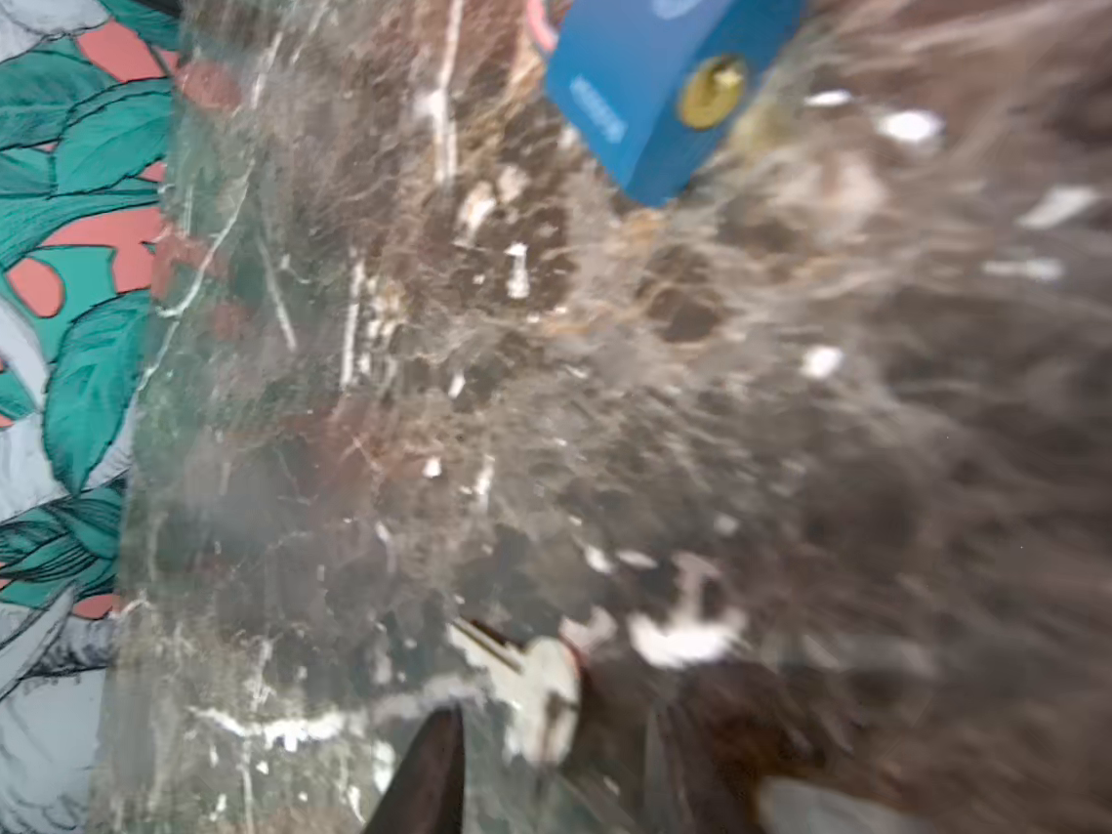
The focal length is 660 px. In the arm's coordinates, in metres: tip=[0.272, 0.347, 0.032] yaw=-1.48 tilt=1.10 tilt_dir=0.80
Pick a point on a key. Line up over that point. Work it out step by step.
Key: pixel (534, 673)
Spot straight below the gripper: (626, 725)
Offset right in the picture ~ -0.023 m
Offset up in the picture ~ 0.005 m
Picture right, in the arm's axes = (cos(yaw), sin(yaw)) = (cos(-1.48), sin(-1.48)) = (0.091, -0.996)
Picture up, in the arm's axes = (-sin(yaw), cos(yaw)) = (0.996, 0.091)
Move = offset right * picture right + offset up * picture up = -0.023 * (0.091, -0.996) + 0.005 * (0.996, 0.091) = (0.003, 0.023) m
Target = tip + move = (0.272, 0.347) + (0.003, 0.023) = (0.275, 0.370) m
Distance to move = sqrt(0.003**2 + 0.023**2) = 0.023 m
Lined up before moving (within 0.02 m)? 0.023 >= 0.02, so no
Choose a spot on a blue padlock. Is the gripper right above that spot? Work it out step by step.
Blue padlock: pixel (684, 14)
Spot straight below the gripper: (626, 725)
Offset right in the picture ~ 0.034 m
Offset up in the picture ~ 0.094 m
Picture right, in the arm's axes = (cos(yaw), sin(yaw)) = (cos(-1.48), sin(-1.48)) = (0.091, -0.996)
Picture up, in the arm's axes = (-sin(yaw), cos(yaw)) = (0.996, 0.091)
Move = offset right * picture right + offset up * picture up = 0.034 * (0.091, -0.996) + 0.094 * (0.996, 0.091) = (0.097, -0.025) m
Target = tip + move = (0.272, 0.347) + (0.097, -0.025) = (0.369, 0.322) m
Distance to move = sqrt(0.097**2 + (-0.025)**2) = 0.100 m
Lined up (within 0.02 m)? 0.100 >= 0.02, so no
